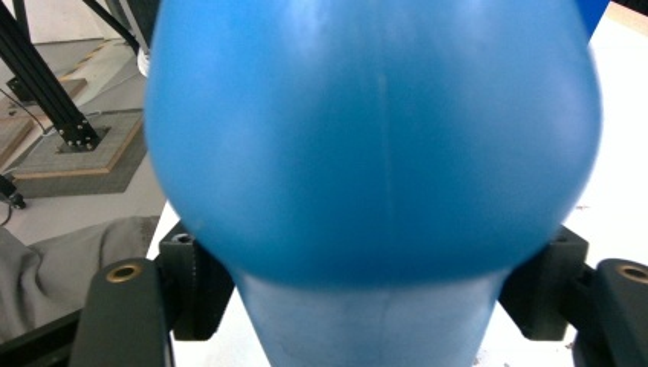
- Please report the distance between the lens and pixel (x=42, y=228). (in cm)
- 116 centimeters
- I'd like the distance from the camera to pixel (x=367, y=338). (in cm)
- 7 centimeters
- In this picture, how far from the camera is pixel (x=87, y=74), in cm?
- 207 centimeters
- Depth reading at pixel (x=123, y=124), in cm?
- 155 centimeters
